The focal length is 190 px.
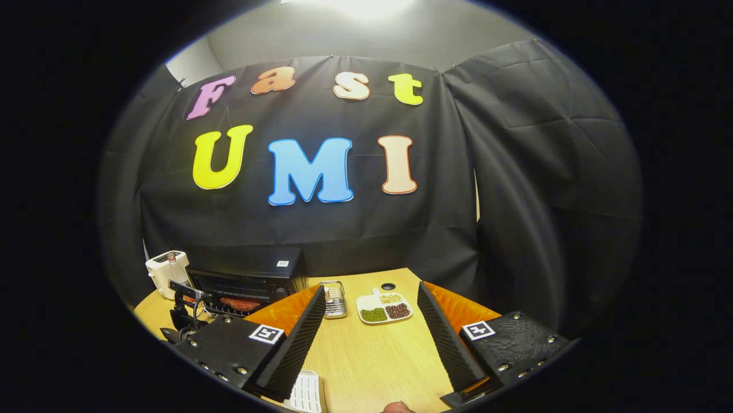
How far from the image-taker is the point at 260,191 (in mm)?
628

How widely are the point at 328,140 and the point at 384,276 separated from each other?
2.135ft

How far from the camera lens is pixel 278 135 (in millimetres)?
628

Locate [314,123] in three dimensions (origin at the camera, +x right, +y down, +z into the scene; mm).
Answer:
(-223, -410, 663)

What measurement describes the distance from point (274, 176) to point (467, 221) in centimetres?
89.4

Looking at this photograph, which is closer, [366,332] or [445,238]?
[366,332]

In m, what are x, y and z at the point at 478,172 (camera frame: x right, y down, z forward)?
(0.538, -0.210, 0.769)

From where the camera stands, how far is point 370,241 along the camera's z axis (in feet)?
2.389

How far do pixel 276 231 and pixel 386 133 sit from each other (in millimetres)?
647

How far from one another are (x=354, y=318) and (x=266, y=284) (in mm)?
251

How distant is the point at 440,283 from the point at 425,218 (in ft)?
1.205

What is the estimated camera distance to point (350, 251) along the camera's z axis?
71.0 centimetres

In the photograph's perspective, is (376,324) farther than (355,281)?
No

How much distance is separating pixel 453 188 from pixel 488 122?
1.451 feet

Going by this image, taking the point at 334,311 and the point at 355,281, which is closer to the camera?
the point at 334,311

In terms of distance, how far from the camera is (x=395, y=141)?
74.6 centimetres

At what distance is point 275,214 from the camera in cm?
64.4

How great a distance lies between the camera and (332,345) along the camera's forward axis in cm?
30.3

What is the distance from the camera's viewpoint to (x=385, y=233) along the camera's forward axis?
2.438 ft

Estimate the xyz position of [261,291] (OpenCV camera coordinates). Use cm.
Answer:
(-24.1, 20.6, 32.9)

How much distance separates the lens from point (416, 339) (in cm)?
31.4
